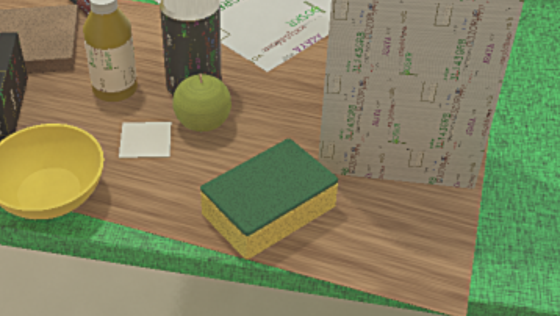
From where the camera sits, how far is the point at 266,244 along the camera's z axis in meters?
0.76

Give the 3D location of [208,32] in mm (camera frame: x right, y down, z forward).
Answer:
(-76, -135, 851)

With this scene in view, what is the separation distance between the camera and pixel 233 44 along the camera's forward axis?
1.00m

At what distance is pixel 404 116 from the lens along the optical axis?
2.552 ft

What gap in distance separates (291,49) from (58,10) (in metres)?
0.31

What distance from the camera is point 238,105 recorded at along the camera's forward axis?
0.91 metres

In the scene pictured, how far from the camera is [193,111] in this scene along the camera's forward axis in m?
0.84

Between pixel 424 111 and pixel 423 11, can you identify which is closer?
pixel 423 11

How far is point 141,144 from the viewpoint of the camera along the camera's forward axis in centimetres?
85.9

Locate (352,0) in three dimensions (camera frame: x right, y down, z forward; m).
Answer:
(0.062, -0.135, 0.692)

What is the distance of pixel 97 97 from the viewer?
3.000 feet

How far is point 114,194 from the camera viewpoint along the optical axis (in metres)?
0.81

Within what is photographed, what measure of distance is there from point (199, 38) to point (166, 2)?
2.11 inches

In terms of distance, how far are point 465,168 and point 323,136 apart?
140 mm

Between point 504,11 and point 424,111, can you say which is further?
point 424,111

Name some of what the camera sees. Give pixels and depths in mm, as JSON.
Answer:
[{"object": "bottle", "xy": [110, 49], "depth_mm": 858}, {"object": "bowl", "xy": [43, 171], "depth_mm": 822}, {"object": "can", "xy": [190, 35], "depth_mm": 843}]

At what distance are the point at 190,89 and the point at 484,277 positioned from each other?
1.105 feet
